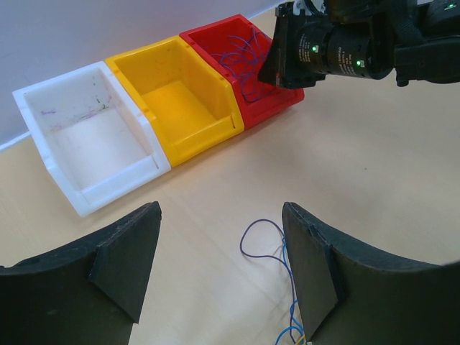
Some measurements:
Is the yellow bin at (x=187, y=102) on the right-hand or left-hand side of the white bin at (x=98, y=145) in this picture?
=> Right.
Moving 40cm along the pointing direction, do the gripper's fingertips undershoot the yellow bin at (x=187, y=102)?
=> No.
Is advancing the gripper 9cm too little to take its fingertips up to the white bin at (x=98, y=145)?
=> Yes.
